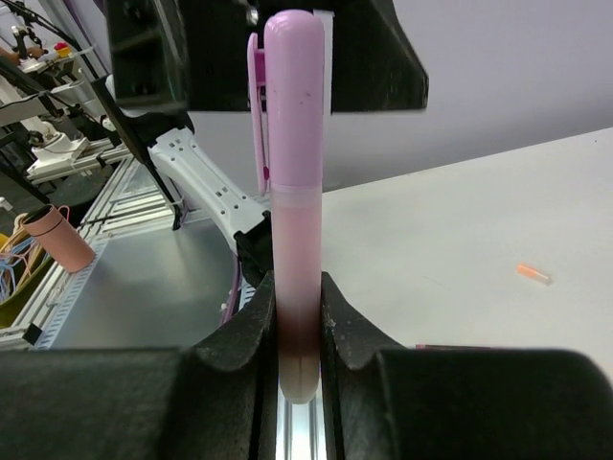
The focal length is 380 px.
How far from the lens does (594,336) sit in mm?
410

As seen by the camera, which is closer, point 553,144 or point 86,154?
point 553,144

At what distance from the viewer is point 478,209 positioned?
1.974 feet

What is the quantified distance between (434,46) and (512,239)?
0.345 m

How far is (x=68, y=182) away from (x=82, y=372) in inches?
77.12

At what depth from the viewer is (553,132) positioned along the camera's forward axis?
0.731m

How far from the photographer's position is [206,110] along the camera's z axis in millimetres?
184

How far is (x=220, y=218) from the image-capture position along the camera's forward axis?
47.1 cm

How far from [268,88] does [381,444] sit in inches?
2.66

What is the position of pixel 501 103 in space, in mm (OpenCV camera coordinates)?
(367, -238, 692)

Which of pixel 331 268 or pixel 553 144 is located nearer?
pixel 331 268

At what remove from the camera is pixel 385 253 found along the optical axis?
585 millimetres

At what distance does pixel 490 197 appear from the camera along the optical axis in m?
0.612

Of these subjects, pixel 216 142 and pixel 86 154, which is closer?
pixel 216 142

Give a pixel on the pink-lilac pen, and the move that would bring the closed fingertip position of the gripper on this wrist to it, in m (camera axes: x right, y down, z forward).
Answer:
(292,230), offset (-0.001, -0.021, -0.054)

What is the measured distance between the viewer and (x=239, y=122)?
2.336ft

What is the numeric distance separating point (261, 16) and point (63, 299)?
736mm

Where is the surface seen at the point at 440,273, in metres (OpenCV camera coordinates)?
(0.192, 0.060, 0.529)
